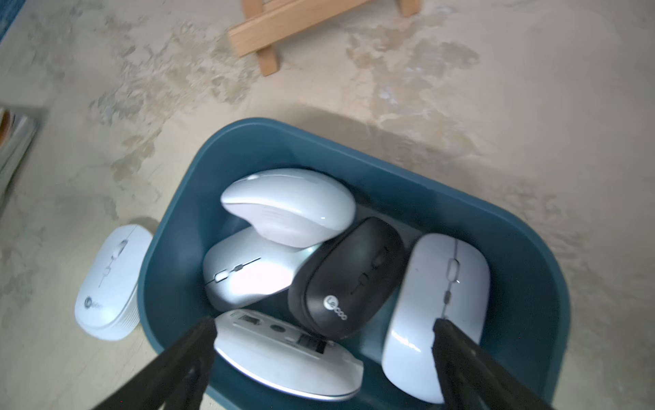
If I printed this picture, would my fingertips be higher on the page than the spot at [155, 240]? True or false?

False.

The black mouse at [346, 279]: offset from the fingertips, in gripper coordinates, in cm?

The fingertips will meet the black mouse at [346, 279] after a gripper-frame move of 1.5 cm to the right, 3.1 cm down and 6.1 cm forward.

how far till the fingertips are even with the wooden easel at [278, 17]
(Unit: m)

That'd be 0.182 m.

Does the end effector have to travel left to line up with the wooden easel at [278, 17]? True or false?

True

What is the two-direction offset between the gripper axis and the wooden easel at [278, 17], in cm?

It's 4.2 cm to the left and 13.3 cm up in the gripper's frame.

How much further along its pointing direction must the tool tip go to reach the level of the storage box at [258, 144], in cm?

Roughly 12.6 cm ahead of the tips.

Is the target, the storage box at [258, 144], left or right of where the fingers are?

Going by the photo, left.

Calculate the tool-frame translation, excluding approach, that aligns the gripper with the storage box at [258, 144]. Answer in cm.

In the end effector's frame, pointing the fingers straight at the storage box at [258, 144] calls for a shift of 5.6 cm to the left and 4.4 cm up.

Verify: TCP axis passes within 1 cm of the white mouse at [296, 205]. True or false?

False

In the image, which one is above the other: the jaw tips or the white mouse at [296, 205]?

The white mouse at [296, 205] appears above the jaw tips in the image.

